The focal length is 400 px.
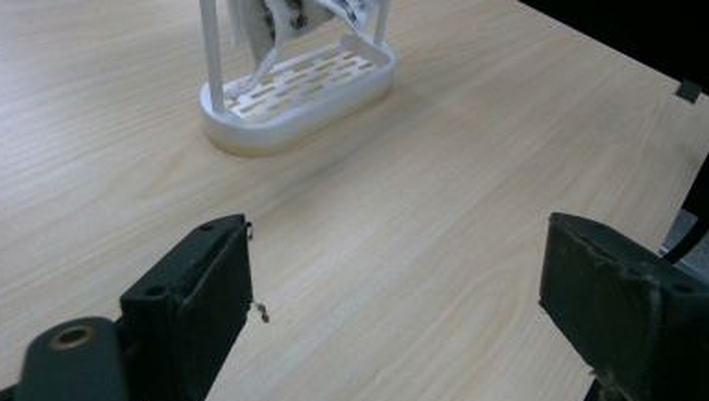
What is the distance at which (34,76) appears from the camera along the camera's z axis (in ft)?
0.922

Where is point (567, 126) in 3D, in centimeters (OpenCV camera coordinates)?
(18.6, -6.4, 34.3)

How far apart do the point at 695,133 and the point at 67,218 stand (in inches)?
19.90

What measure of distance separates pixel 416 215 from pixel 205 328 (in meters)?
0.190

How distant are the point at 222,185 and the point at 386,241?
0.341 feet

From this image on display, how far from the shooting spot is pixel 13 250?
194 mm

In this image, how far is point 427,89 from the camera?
347 millimetres

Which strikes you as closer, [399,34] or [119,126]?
[119,126]

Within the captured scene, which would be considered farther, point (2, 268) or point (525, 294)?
point (525, 294)

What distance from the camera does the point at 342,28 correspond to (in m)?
0.397

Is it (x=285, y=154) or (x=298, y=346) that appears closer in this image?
(x=298, y=346)

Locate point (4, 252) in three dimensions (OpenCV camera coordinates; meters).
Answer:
(-0.167, 0.025, 0.193)

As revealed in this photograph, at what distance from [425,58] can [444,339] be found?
0.904 feet

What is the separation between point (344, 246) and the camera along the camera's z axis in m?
0.227

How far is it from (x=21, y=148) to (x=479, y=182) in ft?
0.941

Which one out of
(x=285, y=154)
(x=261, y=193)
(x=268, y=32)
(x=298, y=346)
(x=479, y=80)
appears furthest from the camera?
(x=479, y=80)

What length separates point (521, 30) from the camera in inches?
18.17

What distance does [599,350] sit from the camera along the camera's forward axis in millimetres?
73

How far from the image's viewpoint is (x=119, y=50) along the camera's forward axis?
1.035 feet

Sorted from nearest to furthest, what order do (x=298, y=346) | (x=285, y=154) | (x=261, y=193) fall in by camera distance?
(x=298, y=346)
(x=261, y=193)
(x=285, y=154)

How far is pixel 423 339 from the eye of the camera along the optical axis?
197mm

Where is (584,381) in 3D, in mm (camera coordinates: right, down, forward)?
(116, 91, 195)

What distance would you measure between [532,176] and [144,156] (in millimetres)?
265
